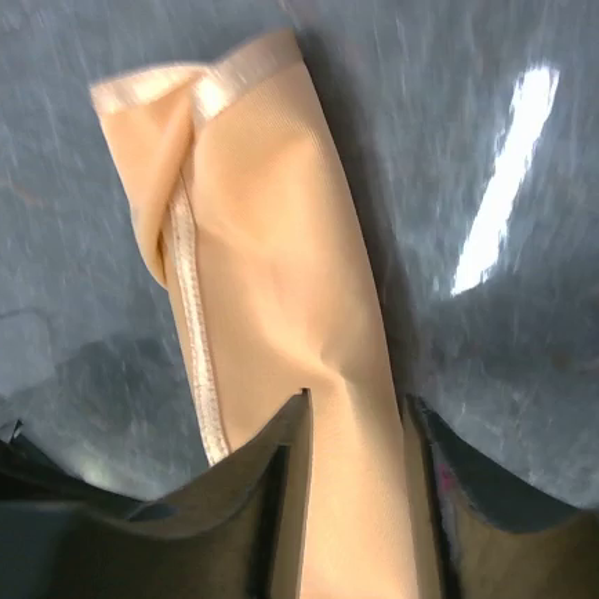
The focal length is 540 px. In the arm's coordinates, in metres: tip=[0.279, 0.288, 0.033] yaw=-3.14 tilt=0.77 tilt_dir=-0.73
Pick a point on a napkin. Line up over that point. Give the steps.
Napkin: at (285, 249)
Where the gripper would land: (378, 393)
Offset right in the image ~ -0.032 m
Offset up in the image ~ 0.038 m
Image right, in the arm's axes = (cos(yaw), sin(yaw)) = (cos(-3.14), sin(-3.14)) = (-1.000, -0.002)
Image up, in the arm's axes = (-sin(yaw), cos(yaw)) = (0.002, -1.000)
Move = offset right * image right + offset up * image up = -0.032 * (-1.000, -0.002) + 0.038 * (0.002, -1.000) = (0.032, -0.038) m
New position = tip + move = (0.279, 0.288) + (0.032, -0.038) = (0.311, 0.250) m
Distance to move = sqrt(0.032**2 + (-0.038)**2) = 0.050 m
Already lined up (within 0.02 m)? 0.050 >= 0.02, so no
